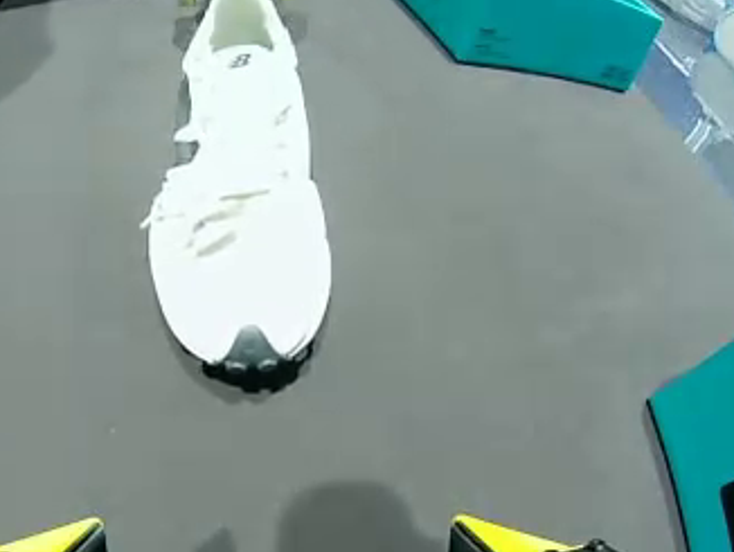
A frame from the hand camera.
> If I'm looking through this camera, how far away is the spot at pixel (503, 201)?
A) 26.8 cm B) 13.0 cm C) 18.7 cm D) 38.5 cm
D
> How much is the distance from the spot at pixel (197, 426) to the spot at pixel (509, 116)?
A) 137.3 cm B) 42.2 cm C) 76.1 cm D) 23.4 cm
B
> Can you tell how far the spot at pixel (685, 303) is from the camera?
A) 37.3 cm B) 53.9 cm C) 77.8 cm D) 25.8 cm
A
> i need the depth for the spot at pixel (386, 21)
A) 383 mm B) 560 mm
B
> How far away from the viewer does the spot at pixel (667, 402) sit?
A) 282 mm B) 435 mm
A
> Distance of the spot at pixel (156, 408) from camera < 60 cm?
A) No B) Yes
B
